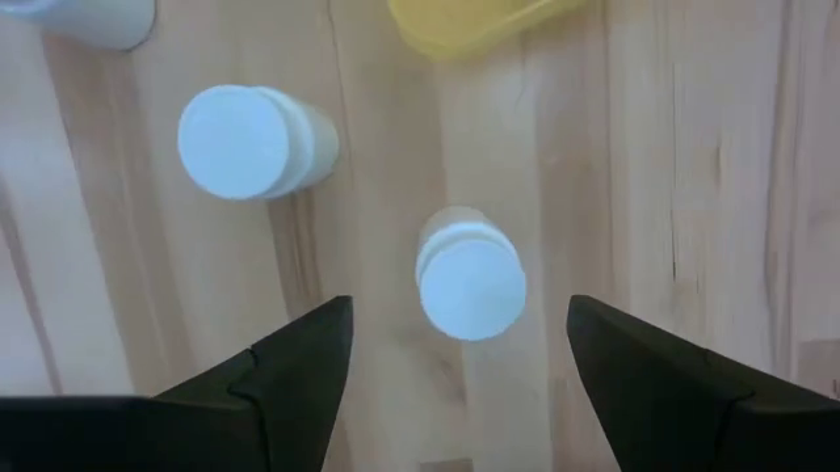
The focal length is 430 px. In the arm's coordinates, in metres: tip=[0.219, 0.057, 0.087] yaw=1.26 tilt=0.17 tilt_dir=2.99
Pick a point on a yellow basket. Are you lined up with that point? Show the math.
Yellow basket: at (450, 28)
Where the gripper would land: (457, 276)
Offset right in the image ~ -0.001 m
Offset up in the image ~ 0.096 m
Image right, in the arm's axes = (cos(yaw), sin(yaw)) = (cos(1.26), sin(1.26)) = (0.306, 0.952)
Image up, in the arm's axes = (-sin(yaw), cos(yaw)) = (-0.952, 0.306)
Move = offset right * image right + offset up * image up = -0.001 * (0.306, 0.952) + 0.096 * (-0.952, 0.306) = (-0.092, 0.028) m
New position = tip + move = (0.219, 0.057) + (-0.092, 0.028) = (0.127, 0.085) m
Distance to move = sqrt((-0.092)**2 + 0.028**2) = 0.096 m
Lined up (within 0.02 m)? 0.096 >= 0.02, so no
